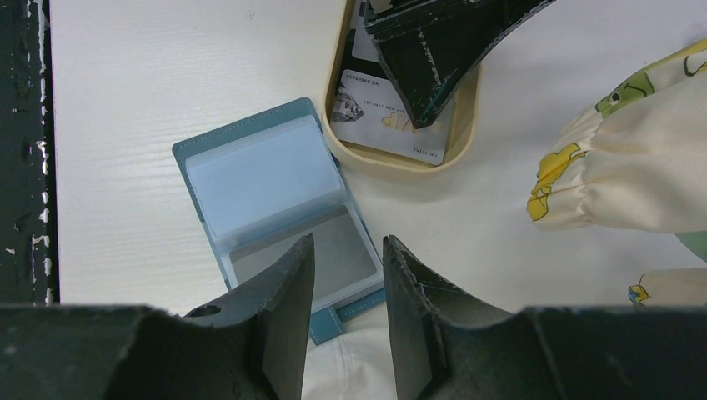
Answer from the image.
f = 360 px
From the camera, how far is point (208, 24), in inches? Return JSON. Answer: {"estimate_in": 10.7}
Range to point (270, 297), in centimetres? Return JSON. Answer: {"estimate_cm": 8.3}
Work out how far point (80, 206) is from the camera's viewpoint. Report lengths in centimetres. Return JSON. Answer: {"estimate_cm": 24.3}
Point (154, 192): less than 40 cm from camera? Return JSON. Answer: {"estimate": true}
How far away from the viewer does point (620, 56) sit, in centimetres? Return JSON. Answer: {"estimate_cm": 30.5}
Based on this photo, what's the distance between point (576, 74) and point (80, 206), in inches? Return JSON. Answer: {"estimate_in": 15.4}
